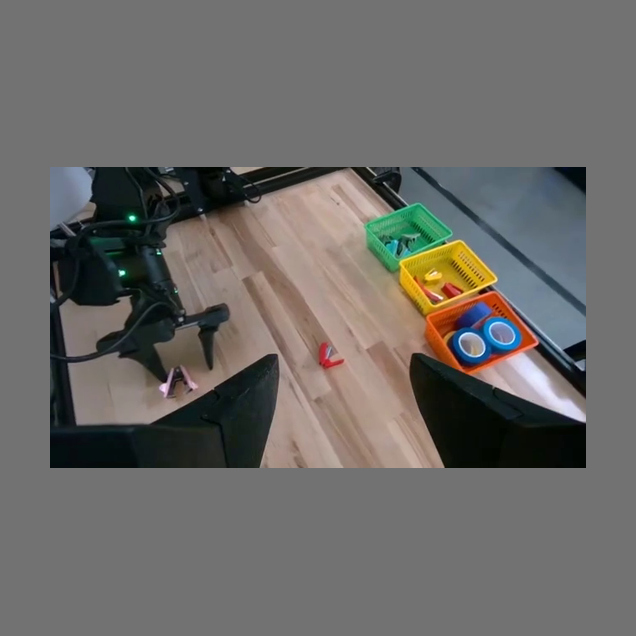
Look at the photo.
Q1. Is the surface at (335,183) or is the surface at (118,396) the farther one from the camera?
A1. the surface at (335,183)

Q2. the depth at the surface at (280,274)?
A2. around 22.0 inches

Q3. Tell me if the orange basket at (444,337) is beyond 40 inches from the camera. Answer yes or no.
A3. no

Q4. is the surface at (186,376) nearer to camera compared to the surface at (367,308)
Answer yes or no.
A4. yes

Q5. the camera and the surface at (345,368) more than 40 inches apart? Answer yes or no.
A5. no

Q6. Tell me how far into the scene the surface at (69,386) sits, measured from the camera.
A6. around 16.9 inches

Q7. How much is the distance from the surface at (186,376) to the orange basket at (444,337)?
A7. around 17.2 inches

